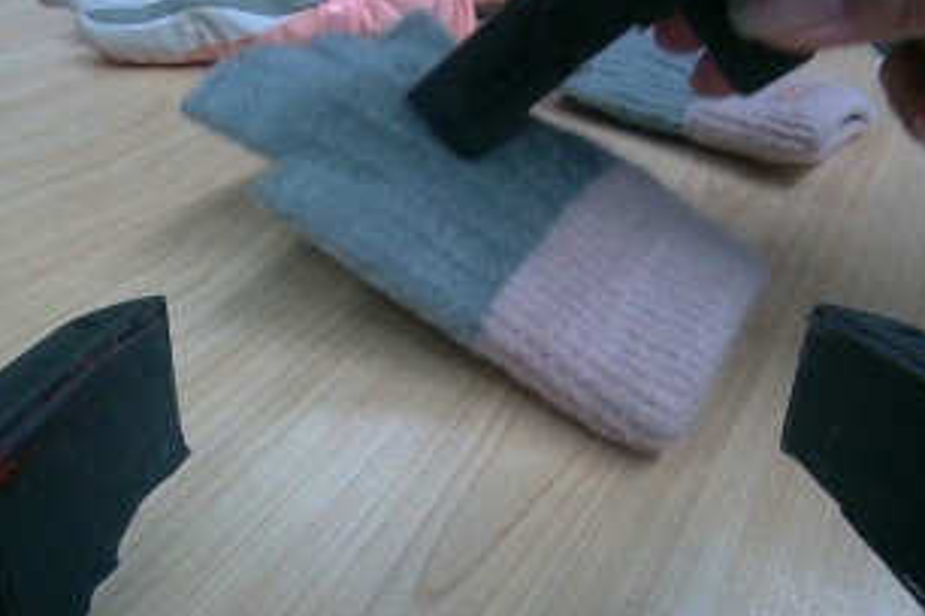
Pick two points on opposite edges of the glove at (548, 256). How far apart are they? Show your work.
True size ≈ 15.1 cm
Edges: (257, 48), (711, 373)
Apparent size = √((711 − 257)² + (373 − 48)²) = 558 px
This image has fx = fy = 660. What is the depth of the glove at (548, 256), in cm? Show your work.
Depth = focal length × true size ÷ apparent size = 660 × 15.1 ÷ 558 = 17.9 cm
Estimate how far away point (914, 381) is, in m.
0.066
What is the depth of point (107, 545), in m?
0.076
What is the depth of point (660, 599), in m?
0.128
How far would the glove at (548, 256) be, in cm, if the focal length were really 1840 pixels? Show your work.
Depth = focal length × true size ÷ apparent size = 1840 × 15.1 ÷ 558 = 49.8 cm
